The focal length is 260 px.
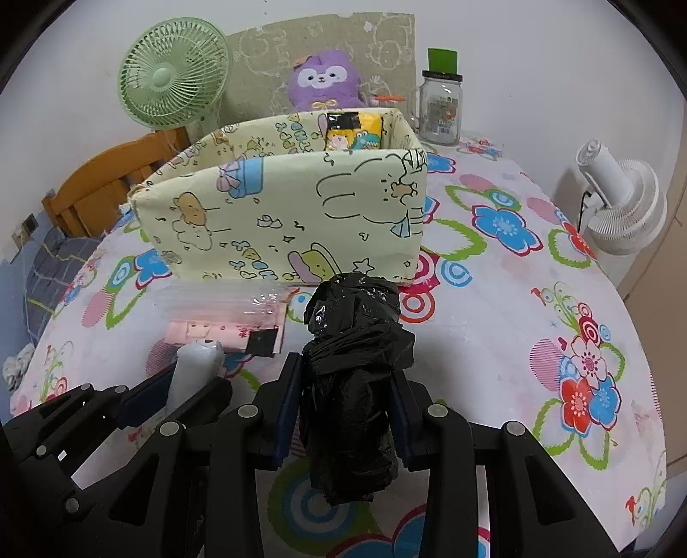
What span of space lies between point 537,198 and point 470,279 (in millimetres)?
223

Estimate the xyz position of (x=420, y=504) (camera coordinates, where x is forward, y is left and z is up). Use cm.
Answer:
(9.4, -3.8, -10.2)

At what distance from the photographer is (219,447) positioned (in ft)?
0.19

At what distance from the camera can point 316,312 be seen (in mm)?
128

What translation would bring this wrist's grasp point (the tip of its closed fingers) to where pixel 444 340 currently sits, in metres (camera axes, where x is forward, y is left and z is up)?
(0.025, -0.063, 0.008)

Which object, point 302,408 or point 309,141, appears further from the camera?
point 309,141

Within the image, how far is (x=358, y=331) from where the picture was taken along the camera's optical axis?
0.11 m

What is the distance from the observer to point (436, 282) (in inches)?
7.29

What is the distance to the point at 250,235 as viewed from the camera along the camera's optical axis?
5.96 inches

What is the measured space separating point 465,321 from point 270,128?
0.25 metres

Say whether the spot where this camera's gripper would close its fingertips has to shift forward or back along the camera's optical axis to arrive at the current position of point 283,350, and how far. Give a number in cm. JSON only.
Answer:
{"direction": "forward", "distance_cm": 3.0}

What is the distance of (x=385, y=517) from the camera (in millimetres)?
92

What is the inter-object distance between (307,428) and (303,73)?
538 millimetres

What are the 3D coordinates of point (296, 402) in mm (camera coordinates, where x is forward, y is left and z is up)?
(93, 17, -41)

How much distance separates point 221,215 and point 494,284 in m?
0.20

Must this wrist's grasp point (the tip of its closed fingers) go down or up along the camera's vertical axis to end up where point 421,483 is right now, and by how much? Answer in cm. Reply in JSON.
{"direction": "down", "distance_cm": 5.7}

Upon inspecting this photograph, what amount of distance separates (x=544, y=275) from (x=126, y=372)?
357 mm

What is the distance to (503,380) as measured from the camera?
0.430 ft

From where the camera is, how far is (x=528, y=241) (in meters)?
0.21

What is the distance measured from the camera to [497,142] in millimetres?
478

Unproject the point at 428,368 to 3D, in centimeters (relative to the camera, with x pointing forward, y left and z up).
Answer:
(14.3, -5.0, -4.3)

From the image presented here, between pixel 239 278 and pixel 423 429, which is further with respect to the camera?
pixel 239 278

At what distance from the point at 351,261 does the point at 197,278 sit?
12.6cm

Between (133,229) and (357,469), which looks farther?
(133,229)

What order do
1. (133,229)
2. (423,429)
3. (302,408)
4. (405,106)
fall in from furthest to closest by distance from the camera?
(405,106), (133,229), (302,408), (423,429)

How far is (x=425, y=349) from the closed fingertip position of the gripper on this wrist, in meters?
0.06

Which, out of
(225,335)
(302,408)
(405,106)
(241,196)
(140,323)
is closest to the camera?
(302,408)
